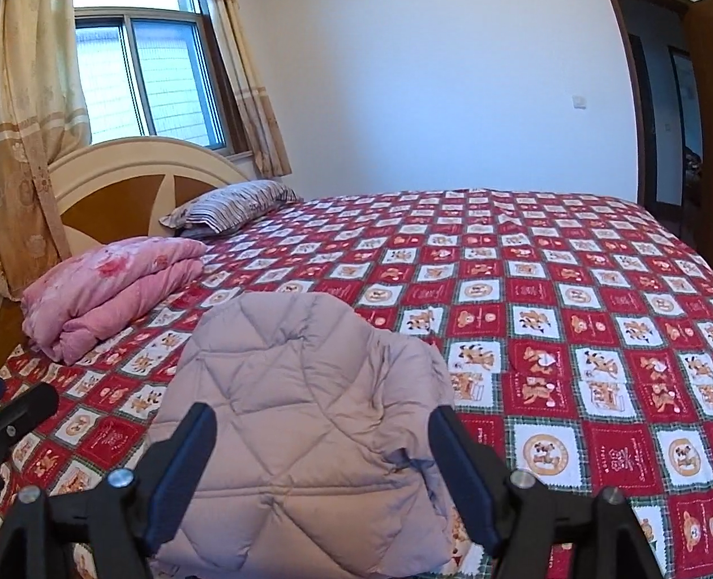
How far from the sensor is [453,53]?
1.77m

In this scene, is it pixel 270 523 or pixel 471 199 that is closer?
pixel 270 523

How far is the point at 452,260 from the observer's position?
76.9 cm

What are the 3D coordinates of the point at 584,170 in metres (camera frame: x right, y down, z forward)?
(1.518, -0.808, 1.835)

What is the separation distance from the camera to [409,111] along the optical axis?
79.47 inches

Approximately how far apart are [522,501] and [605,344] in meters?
0.49

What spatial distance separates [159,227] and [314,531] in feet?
4.90

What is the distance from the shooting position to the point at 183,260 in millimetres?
903

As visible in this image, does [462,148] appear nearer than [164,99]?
No

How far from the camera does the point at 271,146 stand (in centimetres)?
198.5

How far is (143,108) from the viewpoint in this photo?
1.30 metres

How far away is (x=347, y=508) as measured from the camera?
196 mm

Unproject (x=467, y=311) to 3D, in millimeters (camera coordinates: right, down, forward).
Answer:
(187, 35, 559)

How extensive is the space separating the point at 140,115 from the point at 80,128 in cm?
46.6

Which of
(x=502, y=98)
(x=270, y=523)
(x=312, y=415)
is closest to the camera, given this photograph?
(x=270, y=523)

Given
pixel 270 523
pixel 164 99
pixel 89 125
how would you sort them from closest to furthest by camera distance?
pixel 270 523
pixel 89 125
pixel 164 99

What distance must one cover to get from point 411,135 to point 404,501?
2231 millimetres

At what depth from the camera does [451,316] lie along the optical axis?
0.56 m

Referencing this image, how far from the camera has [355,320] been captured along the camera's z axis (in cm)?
35.1

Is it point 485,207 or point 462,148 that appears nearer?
point 485,207

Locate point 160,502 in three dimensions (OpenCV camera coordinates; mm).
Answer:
(-49, 54, 66)

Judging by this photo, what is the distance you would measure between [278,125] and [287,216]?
1.13 meters

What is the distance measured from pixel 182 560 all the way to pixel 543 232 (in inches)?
40.10
